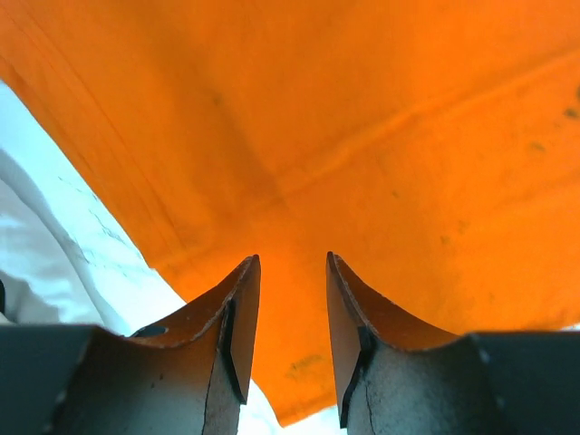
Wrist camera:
Q1. Between the surface at (329, 293) and the surface at (284, 245), which is nearer the lens?
A1. The surface at (329, 293)

Q2. In this picture, how far from the camera is the surface at (243, 242)?
A2. About 0.200 meters

Q3. Tell me the distance between the camera and the surface at (207, 71).
A3. About 0.162 meters

Q4. I want the depth gap: how far behind the surface at (59, 66) is the surface at (535, 308)?
A4. About 0.058 meters

